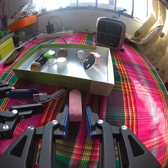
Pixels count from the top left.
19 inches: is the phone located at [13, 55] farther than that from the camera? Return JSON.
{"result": false}

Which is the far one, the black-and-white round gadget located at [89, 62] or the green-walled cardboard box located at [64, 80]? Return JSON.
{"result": "black-and-white round gadget"}

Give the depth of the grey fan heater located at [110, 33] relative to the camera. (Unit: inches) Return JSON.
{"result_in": 9.5}

